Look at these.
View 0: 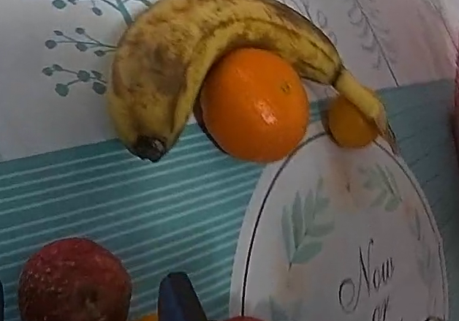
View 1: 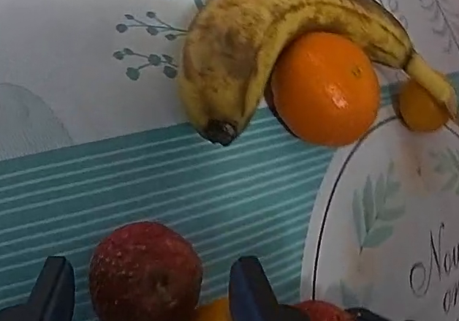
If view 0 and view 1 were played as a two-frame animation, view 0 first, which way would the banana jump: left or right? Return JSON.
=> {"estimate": "right"}
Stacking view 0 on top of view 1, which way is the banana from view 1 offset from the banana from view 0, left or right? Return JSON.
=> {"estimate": "right"}
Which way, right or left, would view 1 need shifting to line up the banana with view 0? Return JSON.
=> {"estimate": "left"}
